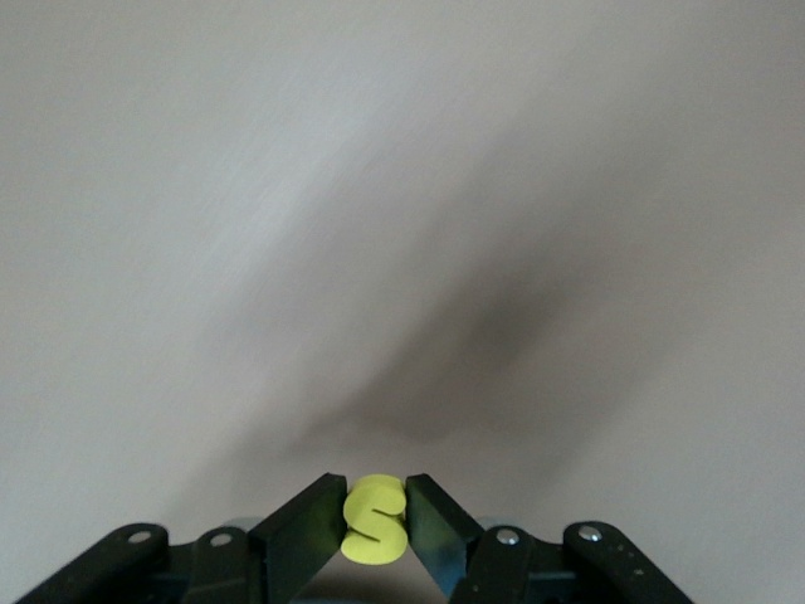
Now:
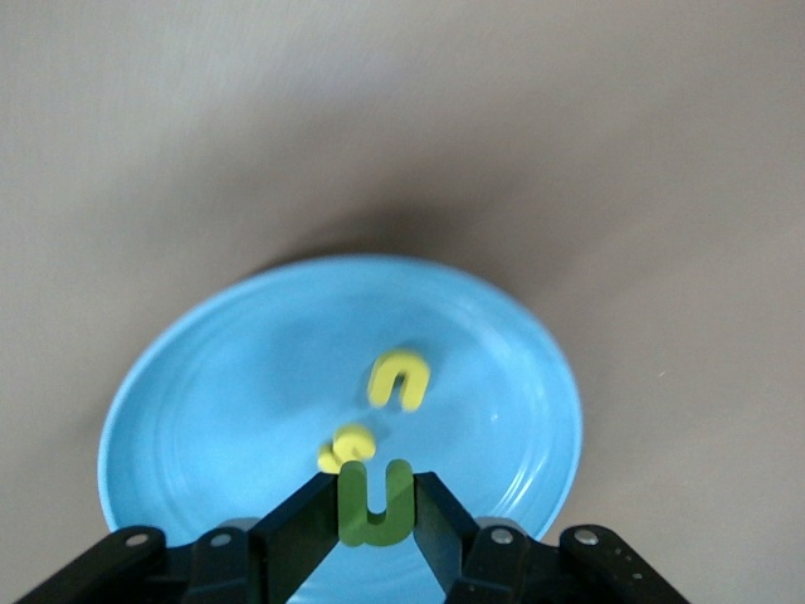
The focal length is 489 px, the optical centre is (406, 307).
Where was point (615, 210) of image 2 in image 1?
[493, 496]
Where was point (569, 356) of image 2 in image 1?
out of view
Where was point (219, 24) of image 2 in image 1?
[108, 458]
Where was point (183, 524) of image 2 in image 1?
out of view
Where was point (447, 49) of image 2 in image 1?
[288, 422]
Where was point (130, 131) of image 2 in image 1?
[60, 547]
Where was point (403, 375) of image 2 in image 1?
out of view
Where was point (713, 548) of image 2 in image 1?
out of view
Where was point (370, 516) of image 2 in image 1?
moved
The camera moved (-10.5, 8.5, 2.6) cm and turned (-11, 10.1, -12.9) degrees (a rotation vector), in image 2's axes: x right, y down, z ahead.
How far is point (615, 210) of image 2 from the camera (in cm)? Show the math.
In image 1: (493, 496)
Lens distortion: small
Without the rotation = (493, 496) rotated by (11, -10.1, 12.9) degrees = (373, 398)
Shift in x = 373 − 615 = -242 px
Pixels from centre = 373 − 406 = -33 px
Depth = (focal length × move right − pixels from centre × move ahead) ÷ shift = (489 × (-10.5) − (-33) × 2.6) ÷ (-242) = (-5134.5 − (-85.8)) ÷ (-242) = -5048.7 ÷ (-242) = 20.9 cm
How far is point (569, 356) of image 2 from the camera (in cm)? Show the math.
In image 1: out of view, so can't triangulate
Estimated depth ≈ 23.1 cm
